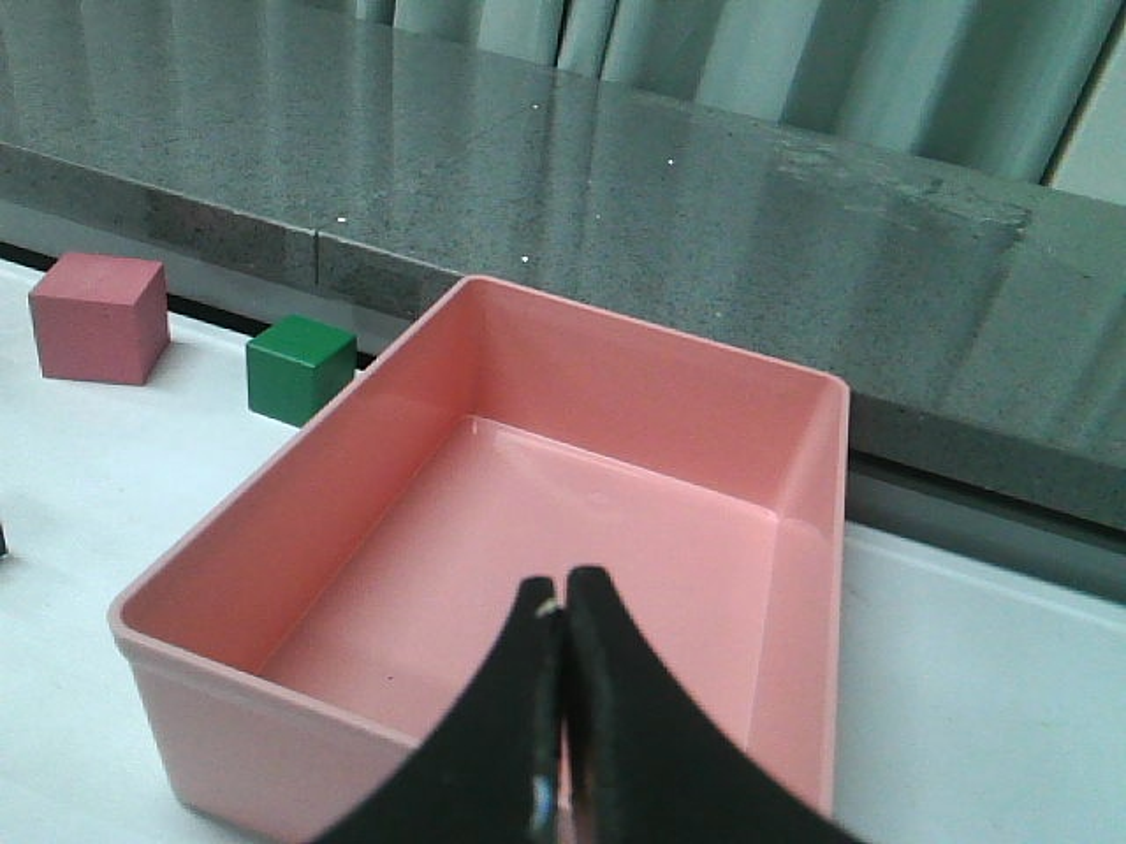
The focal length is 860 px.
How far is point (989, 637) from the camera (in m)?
0.490
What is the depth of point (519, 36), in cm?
109.5
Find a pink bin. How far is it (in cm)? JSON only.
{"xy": [533, 431], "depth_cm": 57.1}
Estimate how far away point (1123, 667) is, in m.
0.488
